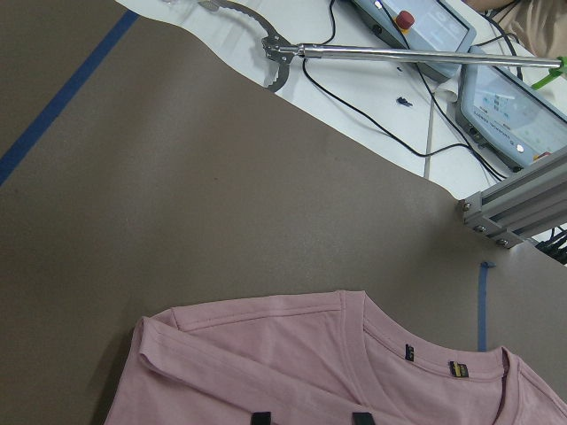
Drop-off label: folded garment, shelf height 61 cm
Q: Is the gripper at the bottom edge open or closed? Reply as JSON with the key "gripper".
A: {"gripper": "open"}
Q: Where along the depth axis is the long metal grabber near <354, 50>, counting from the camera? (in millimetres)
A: 600
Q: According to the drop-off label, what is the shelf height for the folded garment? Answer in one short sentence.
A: The label gives a shelf height of 61 cm.
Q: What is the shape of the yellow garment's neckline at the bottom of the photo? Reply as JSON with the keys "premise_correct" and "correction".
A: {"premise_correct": false, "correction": "The garment is pink, not yellow."}
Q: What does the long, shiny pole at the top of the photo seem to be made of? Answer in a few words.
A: Shiny metal
